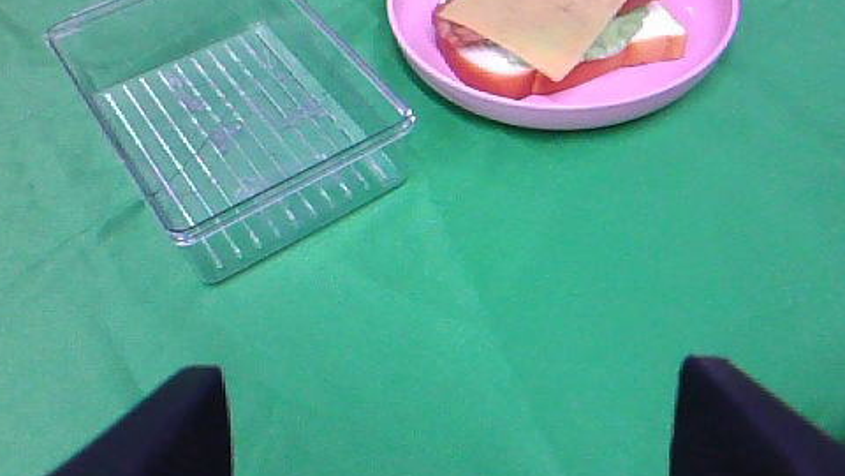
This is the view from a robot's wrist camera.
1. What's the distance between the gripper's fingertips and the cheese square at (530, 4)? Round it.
17 inches
